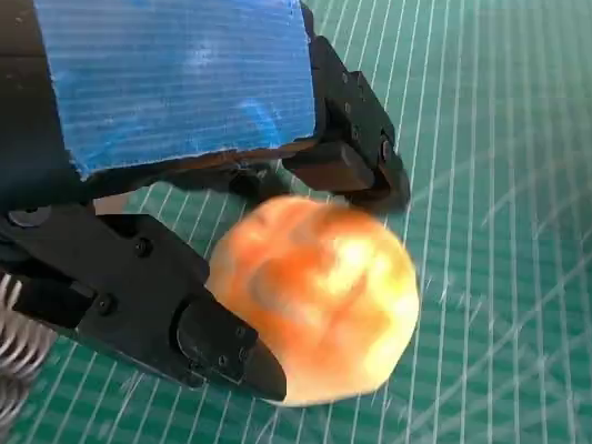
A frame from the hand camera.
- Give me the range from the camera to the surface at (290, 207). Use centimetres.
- That's 16.4 centimetres.
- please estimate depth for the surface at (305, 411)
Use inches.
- Close to 6.4 inches.
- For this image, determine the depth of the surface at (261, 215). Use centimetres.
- 16.3 centimetres, roughly.
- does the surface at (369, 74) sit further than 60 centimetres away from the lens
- No.
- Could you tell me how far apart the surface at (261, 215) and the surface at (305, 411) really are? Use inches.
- I get 2.9 inches.
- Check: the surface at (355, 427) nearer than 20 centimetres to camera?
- Yes.
